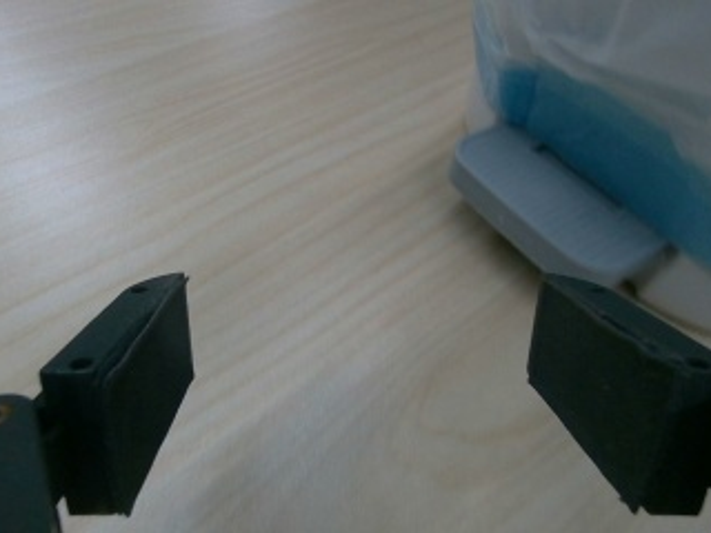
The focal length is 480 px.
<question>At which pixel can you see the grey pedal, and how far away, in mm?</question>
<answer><552, 218>, 160 mm</answer>
